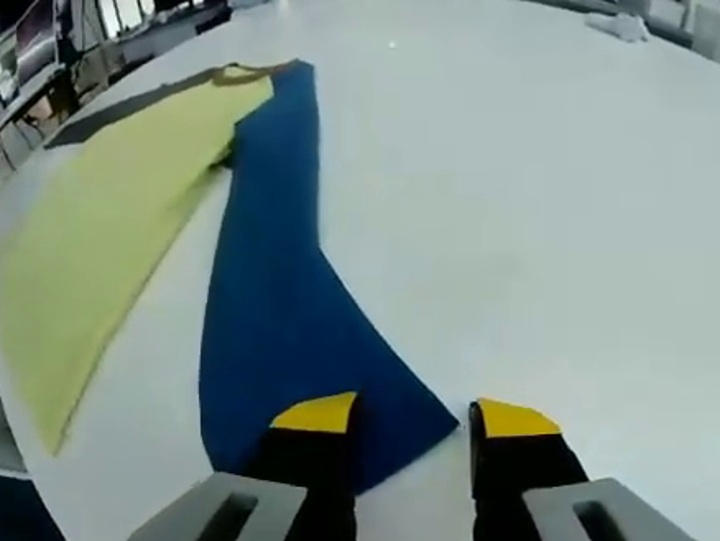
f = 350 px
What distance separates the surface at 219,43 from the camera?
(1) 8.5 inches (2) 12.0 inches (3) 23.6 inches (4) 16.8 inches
3

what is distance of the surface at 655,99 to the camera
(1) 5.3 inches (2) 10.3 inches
2

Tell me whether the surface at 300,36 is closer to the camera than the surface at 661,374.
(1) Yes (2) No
2

